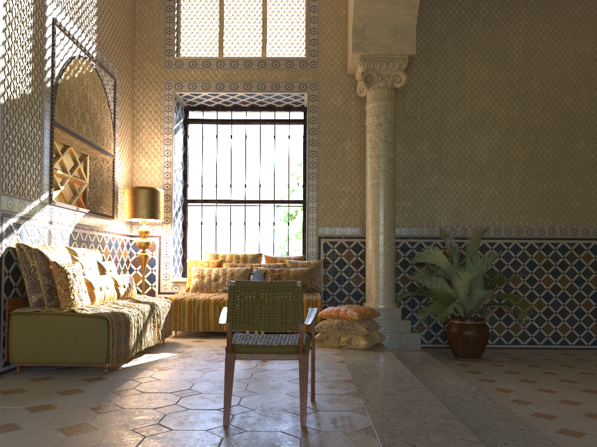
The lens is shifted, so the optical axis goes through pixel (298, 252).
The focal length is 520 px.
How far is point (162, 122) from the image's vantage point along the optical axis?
10.9 m

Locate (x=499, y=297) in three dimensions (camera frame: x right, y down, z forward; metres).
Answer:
(3.46, 0.77, 8.90)

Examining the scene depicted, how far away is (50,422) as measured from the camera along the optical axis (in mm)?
4329

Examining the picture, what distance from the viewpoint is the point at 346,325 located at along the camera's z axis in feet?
27.4

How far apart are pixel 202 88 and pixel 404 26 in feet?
14.0

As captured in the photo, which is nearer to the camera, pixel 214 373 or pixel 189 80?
pixel 214 373

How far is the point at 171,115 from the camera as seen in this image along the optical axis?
1087 cm

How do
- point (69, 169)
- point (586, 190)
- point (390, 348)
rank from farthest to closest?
point (586, 190), point (390, 348), point (69, 169)

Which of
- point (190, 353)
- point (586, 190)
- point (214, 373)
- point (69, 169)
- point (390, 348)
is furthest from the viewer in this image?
point (586, 190)

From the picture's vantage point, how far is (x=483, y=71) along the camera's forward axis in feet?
35.6

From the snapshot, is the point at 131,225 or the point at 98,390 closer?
the point at 98,390

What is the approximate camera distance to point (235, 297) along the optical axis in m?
4.34

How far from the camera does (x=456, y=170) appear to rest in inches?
425

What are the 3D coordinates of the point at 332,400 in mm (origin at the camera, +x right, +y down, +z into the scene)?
(338, 1469, 5119)

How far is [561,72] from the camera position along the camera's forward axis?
1081 cm

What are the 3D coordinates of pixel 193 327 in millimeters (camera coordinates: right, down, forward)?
(-1910, 1383, 9420)

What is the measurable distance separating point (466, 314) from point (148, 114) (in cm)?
754

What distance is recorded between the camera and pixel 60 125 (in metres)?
7.59

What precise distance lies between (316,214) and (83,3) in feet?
18.4

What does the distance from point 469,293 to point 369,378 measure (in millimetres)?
3646

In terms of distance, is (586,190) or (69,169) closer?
(69,169)

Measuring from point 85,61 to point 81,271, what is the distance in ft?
12.6

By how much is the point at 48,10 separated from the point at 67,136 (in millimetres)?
1788
